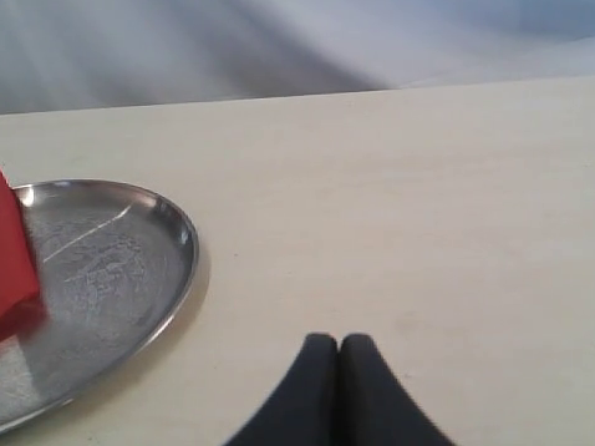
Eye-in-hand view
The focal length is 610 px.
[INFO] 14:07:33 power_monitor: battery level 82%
Which is the more faraway one, pixel 117,193 or the tray at 125,273? Reply in plain English.
That would be pixel 117,193.

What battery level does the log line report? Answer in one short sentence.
The log reports a battery level of 82%.

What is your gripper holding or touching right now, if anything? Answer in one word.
Nothing

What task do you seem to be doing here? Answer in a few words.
Possibly moving items on a table

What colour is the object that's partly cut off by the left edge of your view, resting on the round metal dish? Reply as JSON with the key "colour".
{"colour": "red"}

